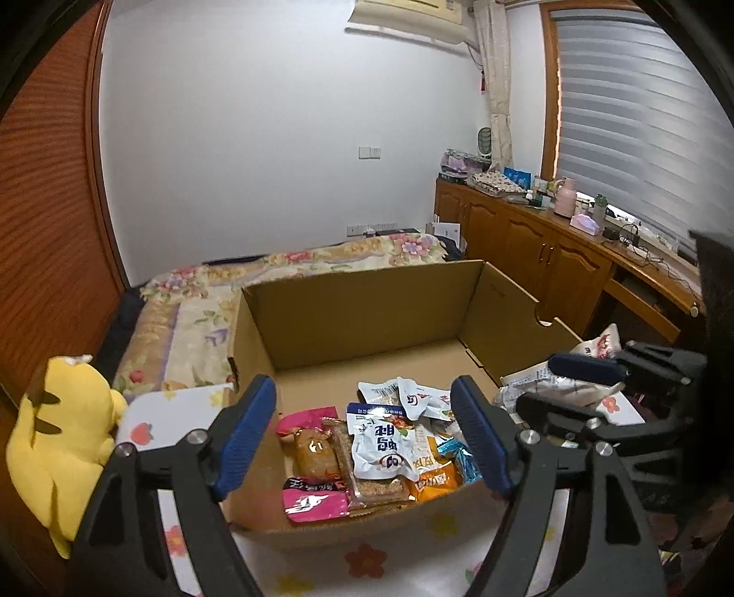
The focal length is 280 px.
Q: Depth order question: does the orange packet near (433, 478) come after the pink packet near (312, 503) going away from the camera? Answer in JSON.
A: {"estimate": true}
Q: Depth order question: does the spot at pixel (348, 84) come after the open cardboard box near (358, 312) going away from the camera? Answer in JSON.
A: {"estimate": true}
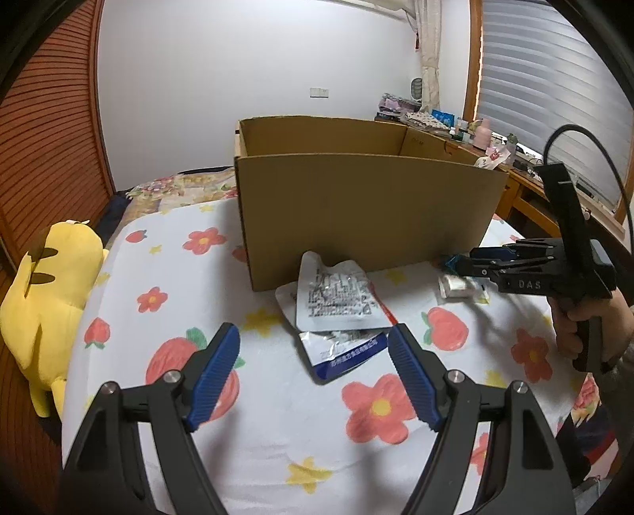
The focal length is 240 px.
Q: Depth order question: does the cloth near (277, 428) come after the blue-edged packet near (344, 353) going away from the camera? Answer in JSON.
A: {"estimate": false}
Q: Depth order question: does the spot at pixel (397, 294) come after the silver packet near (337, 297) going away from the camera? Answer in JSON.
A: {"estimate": true}
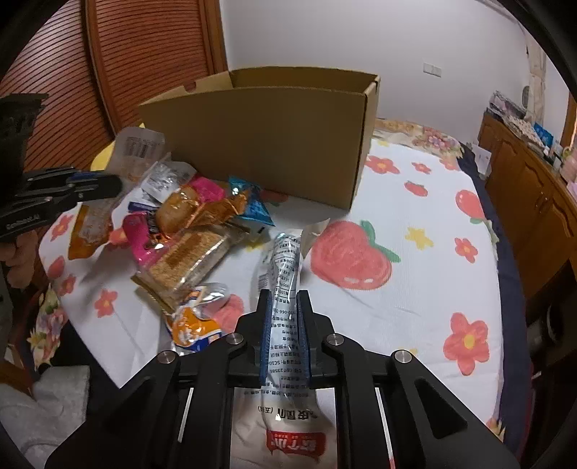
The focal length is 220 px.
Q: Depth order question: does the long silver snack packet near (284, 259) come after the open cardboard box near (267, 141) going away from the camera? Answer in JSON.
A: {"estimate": false}
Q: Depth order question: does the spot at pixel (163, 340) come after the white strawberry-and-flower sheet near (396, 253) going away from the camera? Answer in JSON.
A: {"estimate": false}
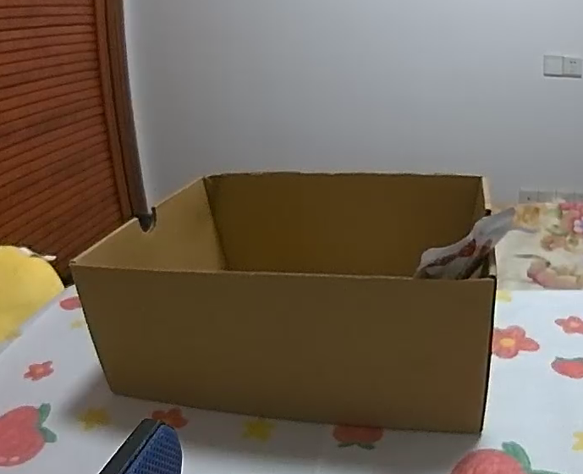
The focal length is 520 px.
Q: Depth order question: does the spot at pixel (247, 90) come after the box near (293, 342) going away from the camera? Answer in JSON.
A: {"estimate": true}
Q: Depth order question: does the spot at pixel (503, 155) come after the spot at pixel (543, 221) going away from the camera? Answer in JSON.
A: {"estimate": true}
